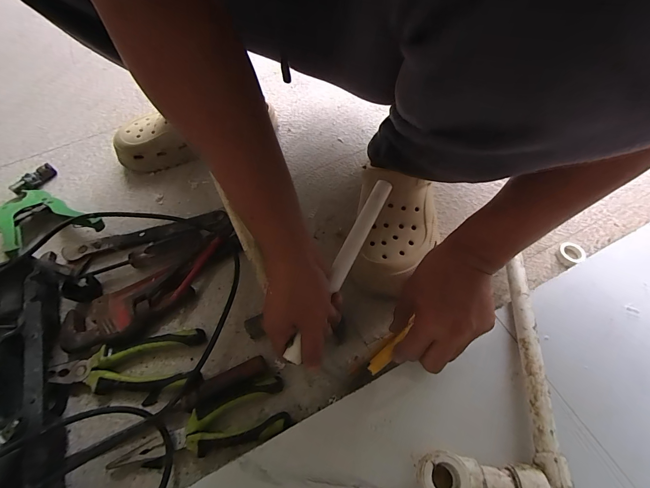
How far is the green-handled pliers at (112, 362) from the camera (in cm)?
38.2
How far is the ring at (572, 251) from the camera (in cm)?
44.0
